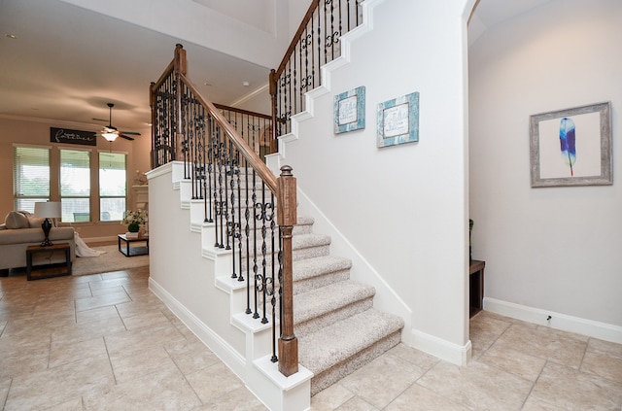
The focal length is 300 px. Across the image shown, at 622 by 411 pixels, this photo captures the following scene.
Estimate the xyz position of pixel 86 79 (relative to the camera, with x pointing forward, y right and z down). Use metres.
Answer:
(5.25, -3.94, -2.21)

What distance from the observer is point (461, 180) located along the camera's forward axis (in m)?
2.08

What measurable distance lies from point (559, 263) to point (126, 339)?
12.3 feet

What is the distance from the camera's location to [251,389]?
182cm

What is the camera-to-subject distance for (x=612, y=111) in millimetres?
2379

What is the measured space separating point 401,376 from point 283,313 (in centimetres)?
96

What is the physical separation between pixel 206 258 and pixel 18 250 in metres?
4.33

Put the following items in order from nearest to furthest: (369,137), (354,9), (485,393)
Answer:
(485,393) → (369,137) → (354,9)

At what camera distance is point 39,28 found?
376cm

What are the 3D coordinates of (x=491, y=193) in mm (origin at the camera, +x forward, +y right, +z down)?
(3084, 1855, -120)

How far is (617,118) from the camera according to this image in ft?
7.77

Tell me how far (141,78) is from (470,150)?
5451 millimetres

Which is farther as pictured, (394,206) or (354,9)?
(354,9)

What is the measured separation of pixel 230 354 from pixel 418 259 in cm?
153

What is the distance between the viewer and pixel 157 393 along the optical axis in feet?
5.82

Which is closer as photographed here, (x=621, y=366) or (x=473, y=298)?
(x=621, y=366)

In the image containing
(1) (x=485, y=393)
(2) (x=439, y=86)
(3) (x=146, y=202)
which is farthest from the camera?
(3) (x=146, y=202)

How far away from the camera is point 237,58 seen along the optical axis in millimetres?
4781

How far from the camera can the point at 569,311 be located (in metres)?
2.59

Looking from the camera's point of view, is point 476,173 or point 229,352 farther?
point 476,173

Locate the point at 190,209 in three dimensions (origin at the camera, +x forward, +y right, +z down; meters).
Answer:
(2.56, -1.03, 0.03)

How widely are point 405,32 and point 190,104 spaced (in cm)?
205

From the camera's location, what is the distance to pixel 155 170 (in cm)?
339
